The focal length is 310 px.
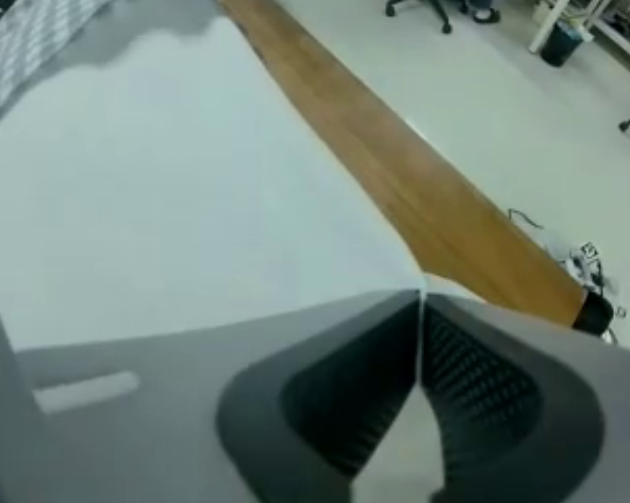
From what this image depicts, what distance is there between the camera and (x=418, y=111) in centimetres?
122.9

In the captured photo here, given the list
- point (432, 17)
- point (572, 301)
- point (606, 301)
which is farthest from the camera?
point (432, 17)

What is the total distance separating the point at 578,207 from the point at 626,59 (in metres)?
1.847

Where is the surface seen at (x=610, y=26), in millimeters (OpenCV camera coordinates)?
(2172, -1581, 1252)

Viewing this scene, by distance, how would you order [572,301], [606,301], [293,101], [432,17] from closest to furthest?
1. [572,301]
2. [293,101]
3. [606,301]
4. [432,17]

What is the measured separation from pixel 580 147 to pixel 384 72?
3.595 feet

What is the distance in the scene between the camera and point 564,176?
3.627ft

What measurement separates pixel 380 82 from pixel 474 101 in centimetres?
47.4

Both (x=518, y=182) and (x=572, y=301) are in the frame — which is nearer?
(x=572, y=301)

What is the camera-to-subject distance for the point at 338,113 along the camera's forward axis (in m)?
0.399

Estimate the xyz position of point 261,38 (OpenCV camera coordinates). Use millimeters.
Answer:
(-106, -319, 442)

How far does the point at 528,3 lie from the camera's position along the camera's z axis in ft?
5.083

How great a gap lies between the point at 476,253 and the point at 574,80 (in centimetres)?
193.1

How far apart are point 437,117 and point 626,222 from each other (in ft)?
3.464

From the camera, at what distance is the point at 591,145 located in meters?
1.145

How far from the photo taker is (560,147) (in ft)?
3.777

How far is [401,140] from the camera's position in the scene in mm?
384

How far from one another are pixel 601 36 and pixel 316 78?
9.464ft

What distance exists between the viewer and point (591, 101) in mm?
1233

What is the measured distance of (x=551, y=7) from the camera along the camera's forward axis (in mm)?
1289

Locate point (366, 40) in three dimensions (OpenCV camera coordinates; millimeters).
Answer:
(202, -1053, 1373)

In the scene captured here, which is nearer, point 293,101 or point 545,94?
point 293,101
